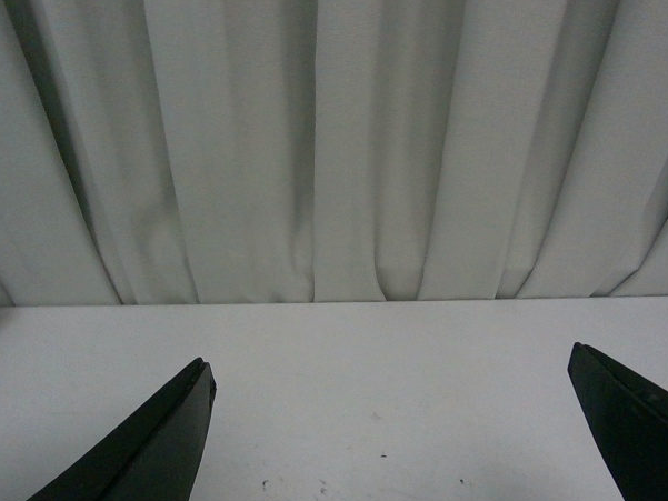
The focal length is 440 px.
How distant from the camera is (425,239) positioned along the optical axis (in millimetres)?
511

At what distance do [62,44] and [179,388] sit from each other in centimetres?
41.8

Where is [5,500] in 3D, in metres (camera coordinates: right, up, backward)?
(-0.262, -0.200, -0.346)

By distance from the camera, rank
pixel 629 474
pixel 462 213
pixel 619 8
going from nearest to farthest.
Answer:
pixel 629 474
pixel 619 8
pixel 462 213

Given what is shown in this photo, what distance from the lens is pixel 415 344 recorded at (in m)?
0.493

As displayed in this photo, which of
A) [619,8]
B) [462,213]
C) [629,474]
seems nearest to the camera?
[629,474]

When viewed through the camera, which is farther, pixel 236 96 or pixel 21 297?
pixel 21 297

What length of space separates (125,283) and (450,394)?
406 mm

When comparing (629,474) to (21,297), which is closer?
(629,474)

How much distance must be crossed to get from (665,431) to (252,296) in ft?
1.667

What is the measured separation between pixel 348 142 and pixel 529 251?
10.23 inches

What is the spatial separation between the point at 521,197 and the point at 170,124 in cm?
36.8

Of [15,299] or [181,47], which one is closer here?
[181,47]

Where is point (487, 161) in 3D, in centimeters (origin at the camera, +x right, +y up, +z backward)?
(15.2, 8.8, -43.9)

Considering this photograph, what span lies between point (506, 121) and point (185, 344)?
410mm

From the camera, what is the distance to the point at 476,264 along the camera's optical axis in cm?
51.8

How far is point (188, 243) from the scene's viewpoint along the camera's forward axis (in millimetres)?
500

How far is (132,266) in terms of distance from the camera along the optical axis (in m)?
0.521

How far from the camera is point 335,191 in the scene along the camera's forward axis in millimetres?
456

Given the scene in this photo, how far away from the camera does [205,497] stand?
1.118 feet

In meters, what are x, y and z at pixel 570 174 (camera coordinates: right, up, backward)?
(0.243, 0.077, -0.452)

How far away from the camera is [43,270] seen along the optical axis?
20.92 inches

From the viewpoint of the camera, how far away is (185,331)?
0.517m
